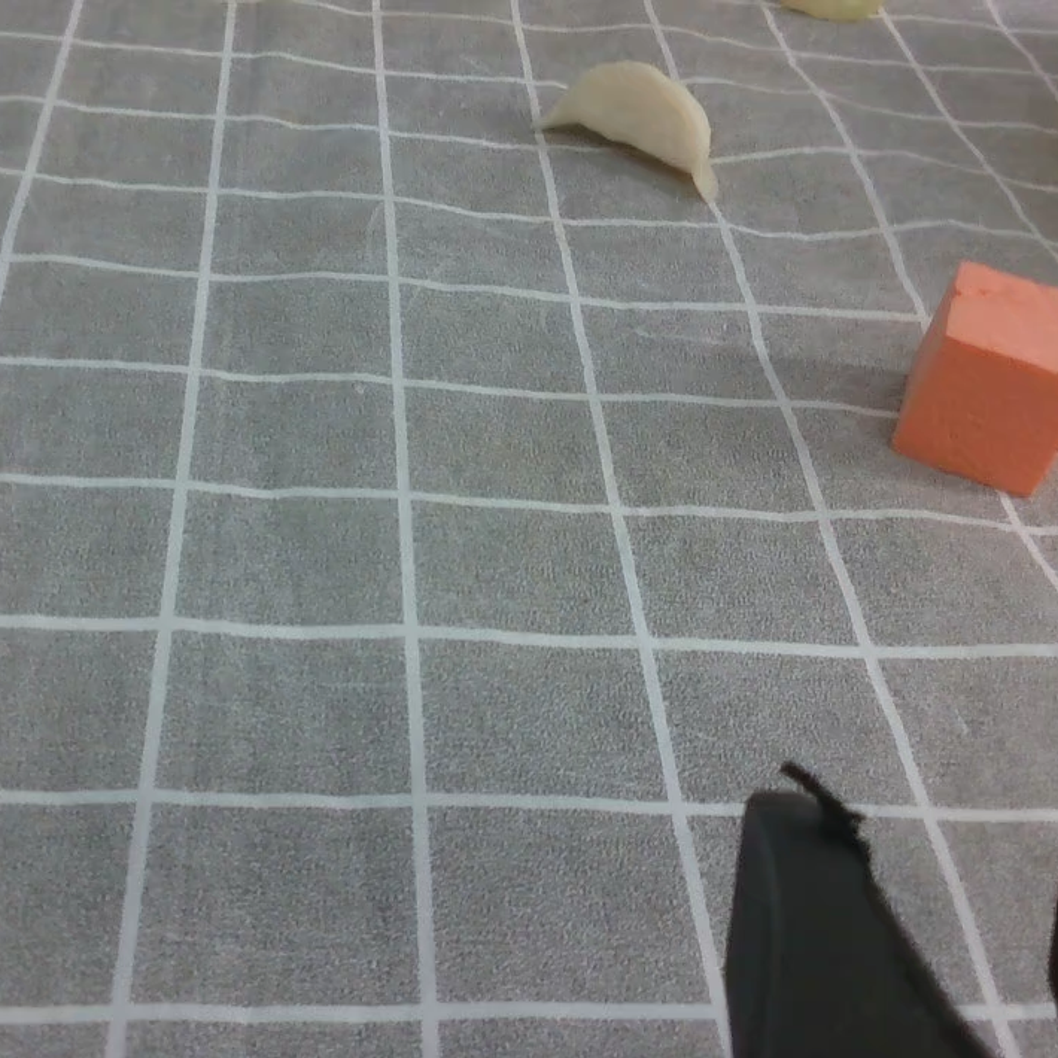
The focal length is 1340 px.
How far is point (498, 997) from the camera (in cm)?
22.0
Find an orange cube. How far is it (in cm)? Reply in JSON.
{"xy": [999, 377], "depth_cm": 30.5}
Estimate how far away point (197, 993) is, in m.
0.21
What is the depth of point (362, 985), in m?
0.22
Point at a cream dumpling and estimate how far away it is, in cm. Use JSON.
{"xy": [631, 124], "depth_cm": 41.6}
